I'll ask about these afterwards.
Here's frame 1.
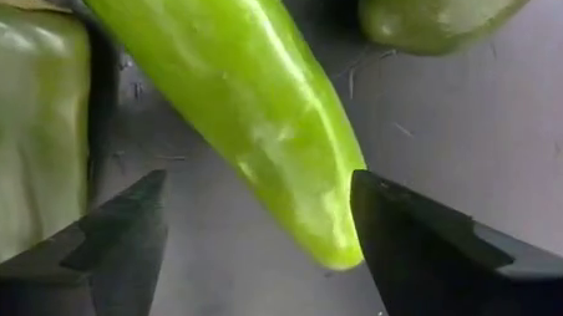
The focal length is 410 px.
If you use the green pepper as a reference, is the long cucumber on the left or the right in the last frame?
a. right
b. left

a

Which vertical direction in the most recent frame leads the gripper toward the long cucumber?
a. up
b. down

a

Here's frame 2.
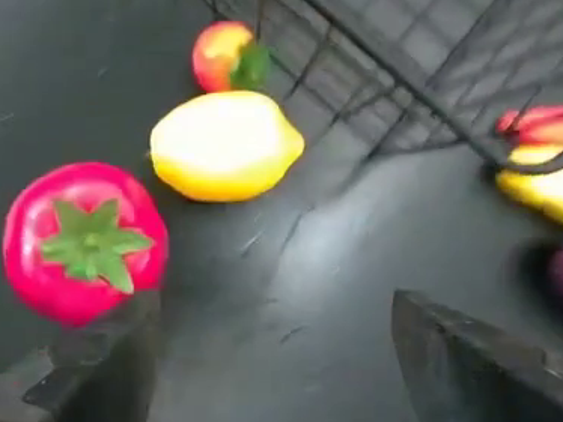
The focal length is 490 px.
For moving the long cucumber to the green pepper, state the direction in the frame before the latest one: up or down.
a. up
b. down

b

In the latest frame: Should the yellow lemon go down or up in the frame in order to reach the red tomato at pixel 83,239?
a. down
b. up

a

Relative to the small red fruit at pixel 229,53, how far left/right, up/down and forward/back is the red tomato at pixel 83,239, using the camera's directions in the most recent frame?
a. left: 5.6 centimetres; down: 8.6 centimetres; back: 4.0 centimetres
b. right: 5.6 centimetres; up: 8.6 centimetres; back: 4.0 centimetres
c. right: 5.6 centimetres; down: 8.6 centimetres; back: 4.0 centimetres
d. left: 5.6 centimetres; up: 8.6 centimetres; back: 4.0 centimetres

a

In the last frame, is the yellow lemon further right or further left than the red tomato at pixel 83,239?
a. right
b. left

a

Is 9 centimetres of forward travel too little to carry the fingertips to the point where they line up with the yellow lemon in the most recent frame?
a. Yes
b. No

a

